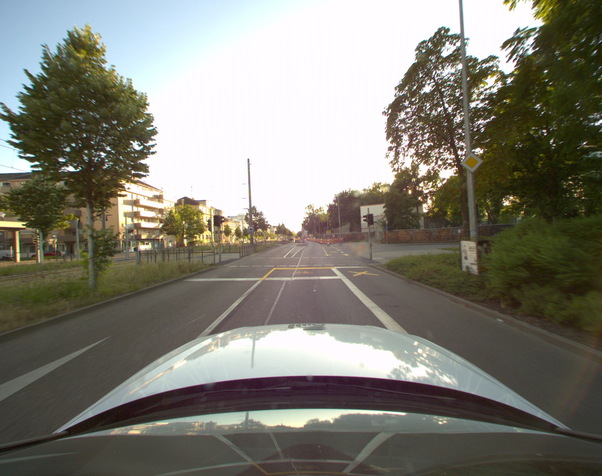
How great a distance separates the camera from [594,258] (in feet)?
10.2

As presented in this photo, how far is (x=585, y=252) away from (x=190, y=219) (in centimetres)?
8020

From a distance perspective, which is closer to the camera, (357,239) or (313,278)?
(313,278)

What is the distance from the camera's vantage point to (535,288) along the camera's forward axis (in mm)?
3997

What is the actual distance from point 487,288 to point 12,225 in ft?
160

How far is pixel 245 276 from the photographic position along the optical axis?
935cm

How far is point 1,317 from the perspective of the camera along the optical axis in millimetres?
4191

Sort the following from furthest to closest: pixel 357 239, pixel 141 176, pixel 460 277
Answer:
pixel 357 239, pixel 141 176, pixel 460 277

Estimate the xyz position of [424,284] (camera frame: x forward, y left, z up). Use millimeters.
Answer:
(6654, -3603, -1337)

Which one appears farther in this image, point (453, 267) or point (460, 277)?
point (453, 267)

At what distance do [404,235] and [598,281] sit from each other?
35.5 metres

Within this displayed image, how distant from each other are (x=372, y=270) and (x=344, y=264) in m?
2.86

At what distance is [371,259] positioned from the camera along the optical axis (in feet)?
49.0

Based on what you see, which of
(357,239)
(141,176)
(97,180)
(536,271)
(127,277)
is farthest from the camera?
(357,239)

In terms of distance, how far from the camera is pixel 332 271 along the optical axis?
10460 mm

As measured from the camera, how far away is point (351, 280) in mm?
8028

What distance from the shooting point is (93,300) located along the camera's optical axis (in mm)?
5486

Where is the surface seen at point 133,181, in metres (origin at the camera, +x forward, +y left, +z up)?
(7.69, 5.56, 1.84)

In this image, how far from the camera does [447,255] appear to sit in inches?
376

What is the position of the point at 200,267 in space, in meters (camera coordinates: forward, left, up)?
(11.46, 4.98, -1.47)

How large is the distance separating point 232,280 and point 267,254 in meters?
13.1

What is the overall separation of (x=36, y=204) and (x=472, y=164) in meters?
25.2

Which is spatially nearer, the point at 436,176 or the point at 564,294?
the point at 564,294
